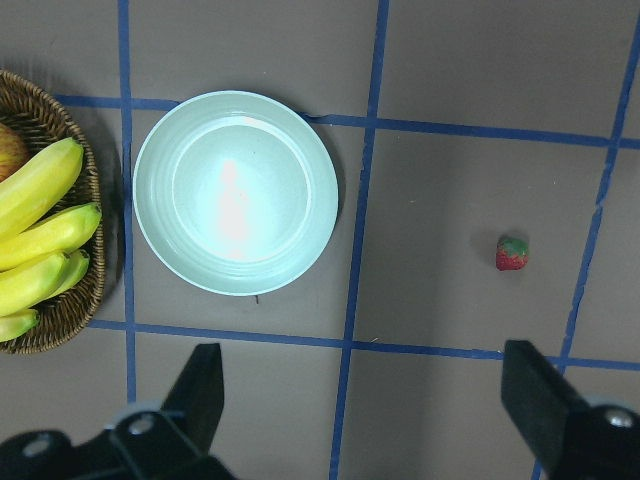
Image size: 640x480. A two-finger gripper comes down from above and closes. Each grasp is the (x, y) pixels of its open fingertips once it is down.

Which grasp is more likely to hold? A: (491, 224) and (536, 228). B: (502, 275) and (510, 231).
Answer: B

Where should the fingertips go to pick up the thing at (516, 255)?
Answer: [[486, 251], [530, 256]]

